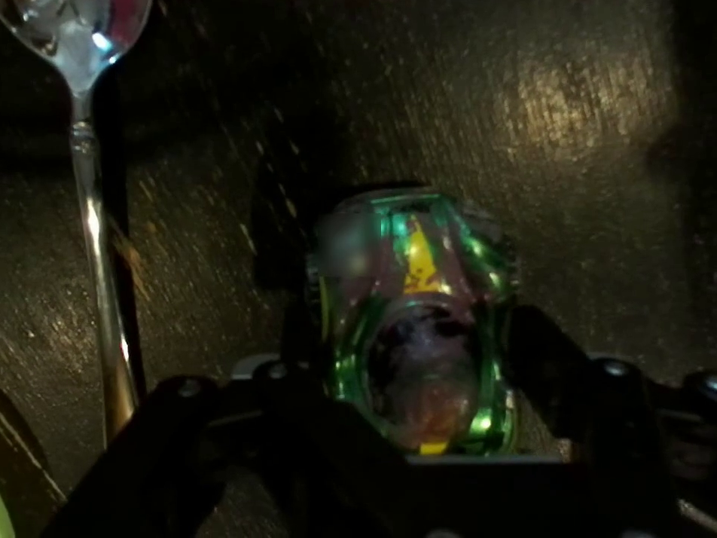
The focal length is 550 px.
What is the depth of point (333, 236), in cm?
14.5
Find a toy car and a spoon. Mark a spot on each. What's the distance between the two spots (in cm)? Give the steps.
Toy car: at (410, 290), depth ~ 13.7 cm
Spoon: at (79, 30), depth ~ 13.3 cm
Gap across the image ~ 10.2 cm
Depth gap = 13.7 - 13.3 = 0.4 cm
Straight-line distance = sqrt(gap across the image**2 + depth gap**2) = sqrt(10.2**2 + 0.4**2) = 10.2 cm
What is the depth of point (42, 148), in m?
0.153
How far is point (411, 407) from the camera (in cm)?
13.3
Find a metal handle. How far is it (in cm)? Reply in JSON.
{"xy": [113, 340], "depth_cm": 17.2}
